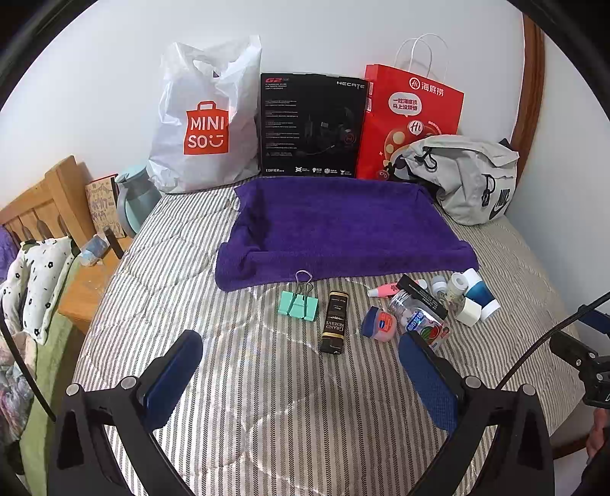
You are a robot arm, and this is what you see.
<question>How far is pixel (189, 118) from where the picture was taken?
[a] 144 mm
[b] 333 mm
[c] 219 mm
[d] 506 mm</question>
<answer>[b] 333 mm</answer>
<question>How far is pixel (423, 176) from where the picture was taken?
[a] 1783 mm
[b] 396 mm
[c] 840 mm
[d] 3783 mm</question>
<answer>[b] 396 mm</answer>
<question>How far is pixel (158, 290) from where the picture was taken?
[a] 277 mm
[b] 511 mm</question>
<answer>[a] 277 mm</answer>
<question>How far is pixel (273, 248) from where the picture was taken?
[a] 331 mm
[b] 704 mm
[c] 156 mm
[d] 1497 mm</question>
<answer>[a] 331 mm</answer>
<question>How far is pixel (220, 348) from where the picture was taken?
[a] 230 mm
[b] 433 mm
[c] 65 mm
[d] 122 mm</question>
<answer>[a] 230 mm</answer>
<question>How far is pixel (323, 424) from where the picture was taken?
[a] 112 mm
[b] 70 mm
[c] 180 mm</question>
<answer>[c] 180 mm</answer>
